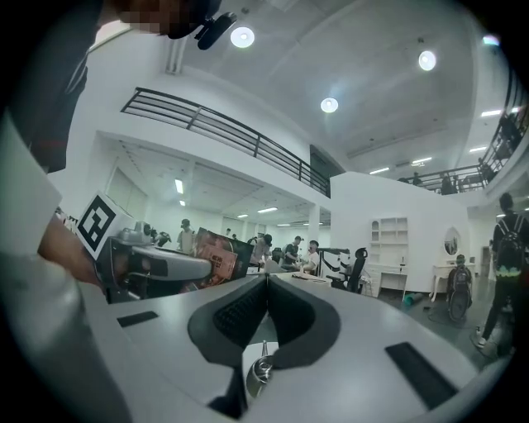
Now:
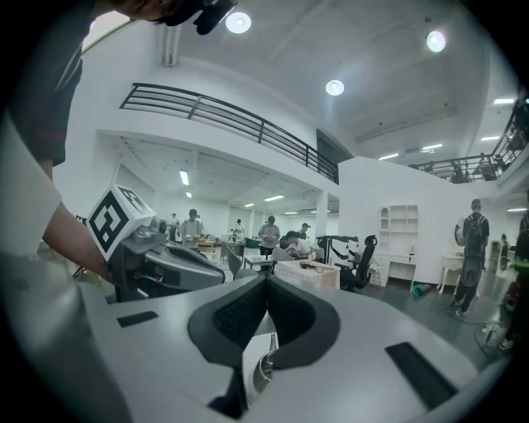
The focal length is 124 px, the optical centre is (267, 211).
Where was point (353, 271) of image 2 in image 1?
[344, 283]
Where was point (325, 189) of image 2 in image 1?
[317, 202]
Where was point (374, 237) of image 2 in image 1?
[364, 250]
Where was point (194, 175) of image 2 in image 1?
[189, 184]
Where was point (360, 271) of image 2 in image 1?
[352, 282]
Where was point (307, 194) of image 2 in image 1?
[299, 207]
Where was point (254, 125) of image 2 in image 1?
[251, 139]
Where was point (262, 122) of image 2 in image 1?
[258, 136]
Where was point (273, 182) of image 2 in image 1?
[266, 194]
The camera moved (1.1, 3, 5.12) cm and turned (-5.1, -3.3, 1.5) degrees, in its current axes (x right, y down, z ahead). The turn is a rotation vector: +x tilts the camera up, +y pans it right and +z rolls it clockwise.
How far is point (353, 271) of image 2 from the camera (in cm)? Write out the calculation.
In image 1: (344, 283)
Lens distortion: too large to triangulate
Depth by eye ≈ 201.7 cm
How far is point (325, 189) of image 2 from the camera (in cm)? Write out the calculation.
In image 1: (317, 202)
Lens distortion: small
Without the rotation = (317, 202) rotated by (5.1, 3.3, -1.5) degrees = (326, 189)
Shift in x = 326 - 325 = 1 px, too small to triangulate
Depth by eye ≈ 379.5 cm
